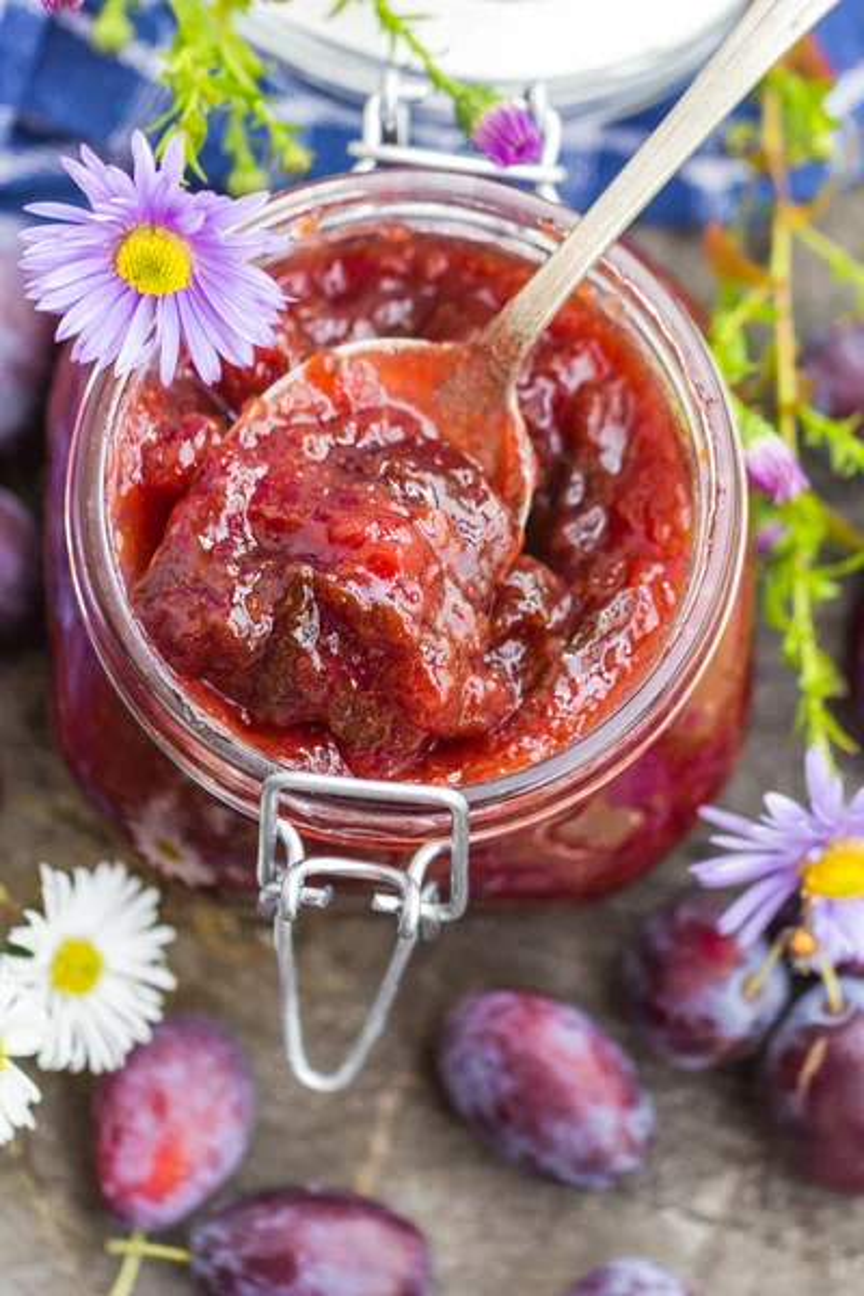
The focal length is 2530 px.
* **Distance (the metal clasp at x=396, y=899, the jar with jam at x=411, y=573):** 5cm
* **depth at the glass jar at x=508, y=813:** 36cm
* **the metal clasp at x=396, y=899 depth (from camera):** 36cm
